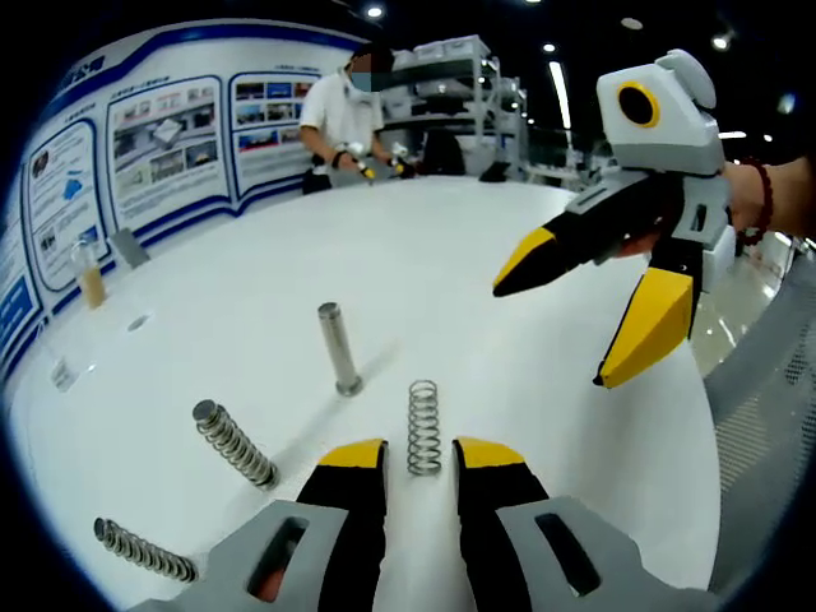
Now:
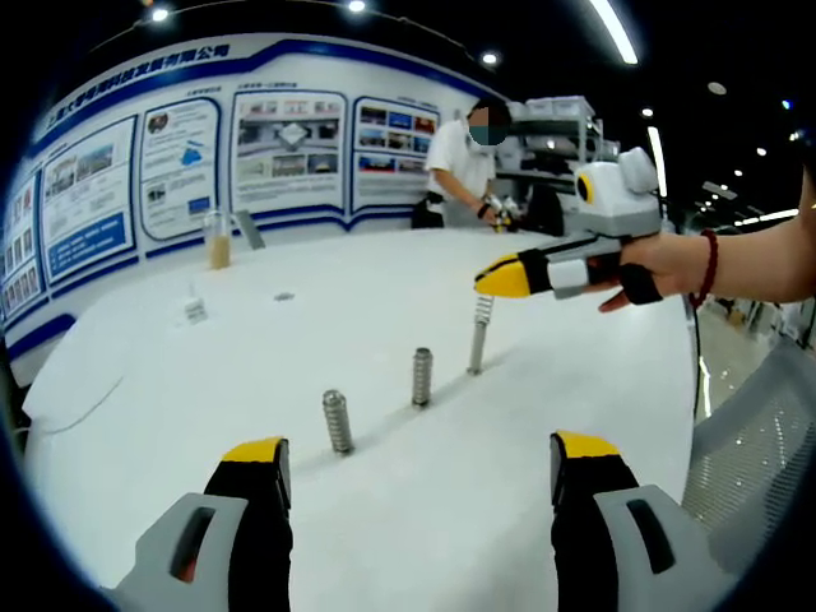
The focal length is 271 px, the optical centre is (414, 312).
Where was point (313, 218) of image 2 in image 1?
[199, 215]
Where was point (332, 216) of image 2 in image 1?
[219, 207]
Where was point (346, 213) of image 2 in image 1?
[233, 200]
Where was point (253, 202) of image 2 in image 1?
[137, 216]
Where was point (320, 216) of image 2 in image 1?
[207, 210]
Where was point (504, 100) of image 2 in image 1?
[390, 50]
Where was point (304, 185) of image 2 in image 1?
[185, 182]
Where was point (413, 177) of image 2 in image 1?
[298, 146]
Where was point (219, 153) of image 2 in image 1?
[98, 174]
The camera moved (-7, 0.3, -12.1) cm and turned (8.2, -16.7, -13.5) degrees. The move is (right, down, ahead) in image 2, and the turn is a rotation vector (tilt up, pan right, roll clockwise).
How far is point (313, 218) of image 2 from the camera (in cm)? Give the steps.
Same point in image 1: (199, 215)
Lens distortion: too large to triangulate
Depth ~ 203.2 cm
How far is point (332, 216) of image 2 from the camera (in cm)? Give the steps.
Same point in image 1: (219, 207)
Lens distortion: too large to triangulate
Depth ~ 212.3 cm
